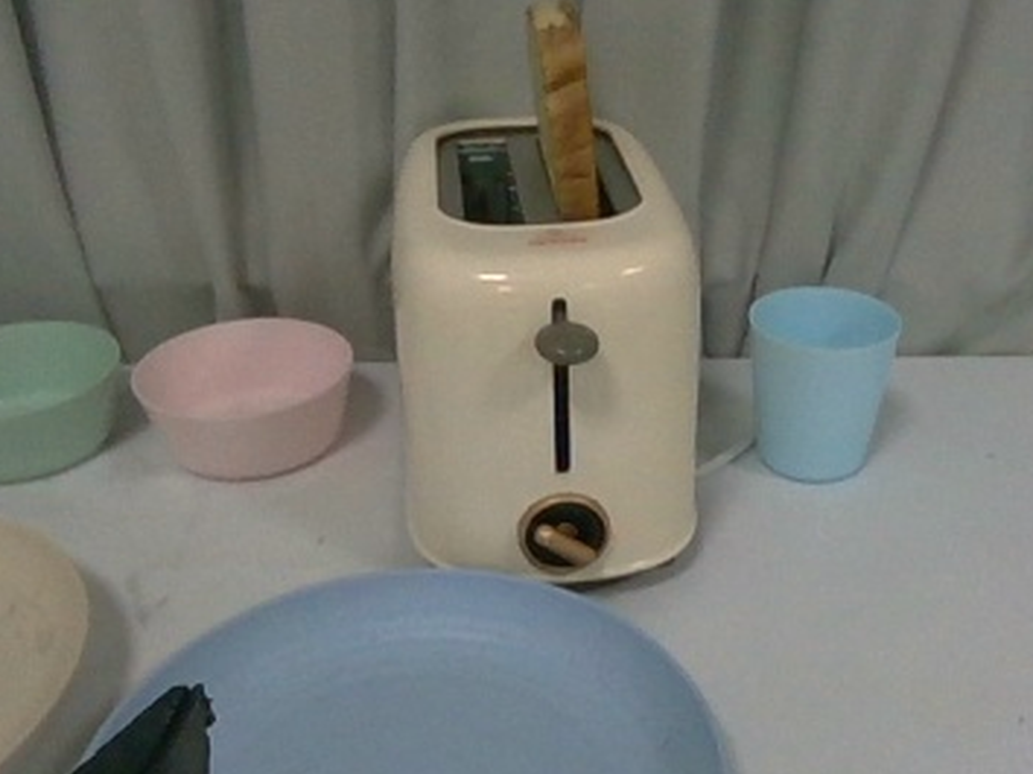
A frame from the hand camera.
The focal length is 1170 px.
Cutting a strip off one side of this photo to lose the pale cup but keep the cream toaster, which side should I cut, left or right?
right

If columns are counted from the image's left edge, is the pale cup's column number minus the cream toaster's positive or negative?
positive

